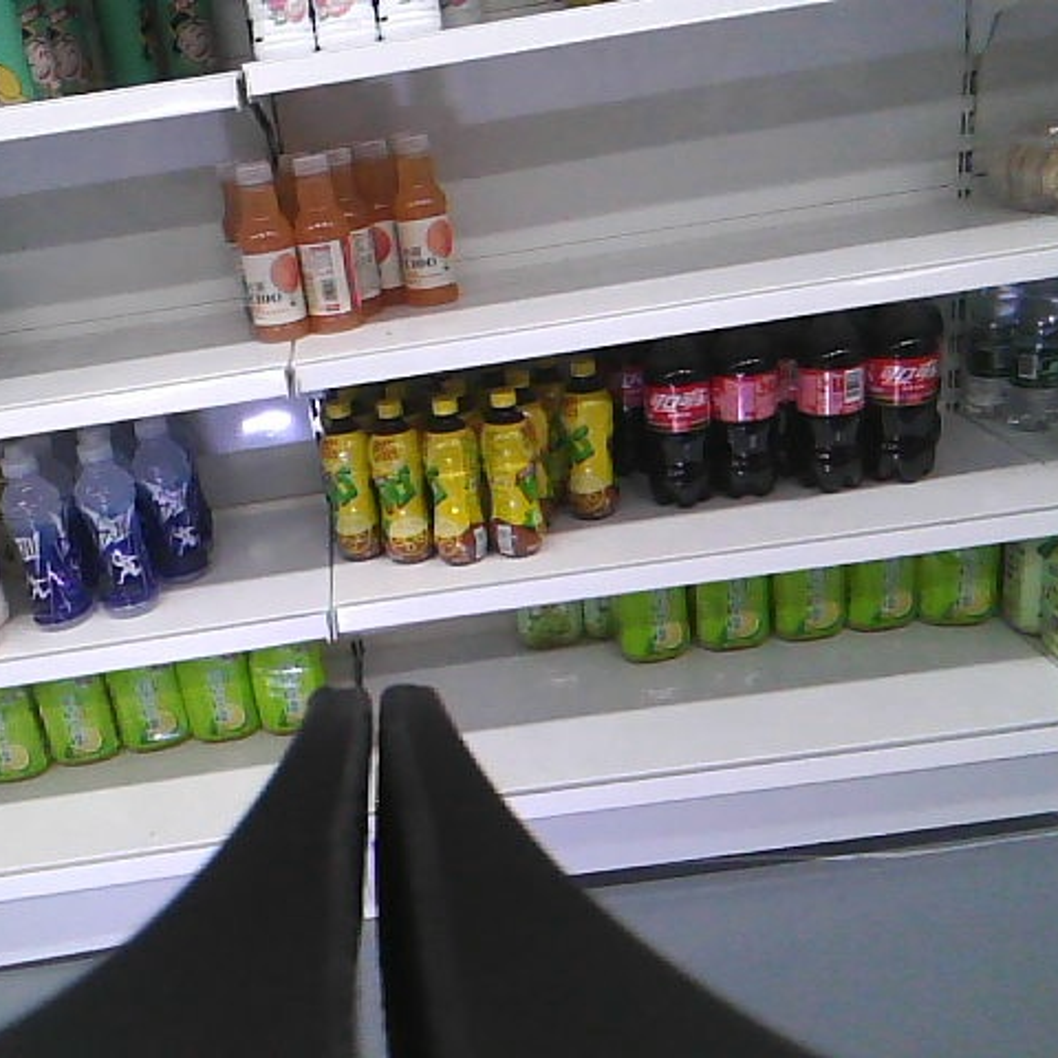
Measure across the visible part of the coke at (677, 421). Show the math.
True size ≈ 7.3 cm
Edges: (647, 422), (709, 421)
Size in the image = √((709 - 647)² + (422 - 421)²) = 62 px
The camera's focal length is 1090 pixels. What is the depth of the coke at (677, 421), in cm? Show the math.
Distance from the camera = focal length · true size / size in the image = 1090 · 7.3 / 62 = 128.3 cm
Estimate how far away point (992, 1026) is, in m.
1.091
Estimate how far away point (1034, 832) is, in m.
1.336
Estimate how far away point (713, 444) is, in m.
1.361
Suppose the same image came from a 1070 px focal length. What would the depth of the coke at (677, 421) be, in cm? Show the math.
Distance from the camera = focal length · true size / size in the image = 1070 · 7.3 / 62 = 126.0 cm
